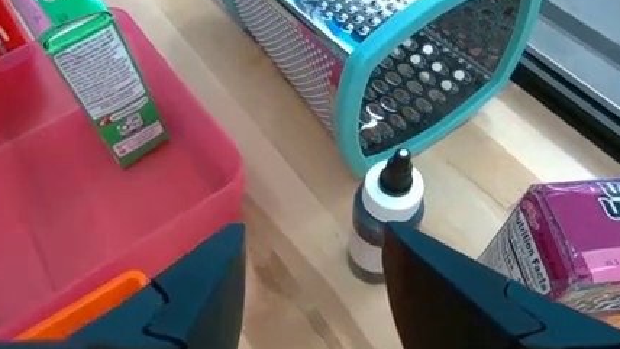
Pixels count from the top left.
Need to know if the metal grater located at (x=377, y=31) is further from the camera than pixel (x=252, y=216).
No

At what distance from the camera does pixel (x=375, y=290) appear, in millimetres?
Roughly 291 mm

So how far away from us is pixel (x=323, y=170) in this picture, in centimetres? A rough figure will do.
Roughly 34 cm

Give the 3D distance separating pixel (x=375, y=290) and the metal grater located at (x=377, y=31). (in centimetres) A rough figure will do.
Roughly 15 cm

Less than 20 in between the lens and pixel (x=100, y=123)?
Yes

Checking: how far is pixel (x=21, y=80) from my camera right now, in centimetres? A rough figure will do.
Roughly 32 cm

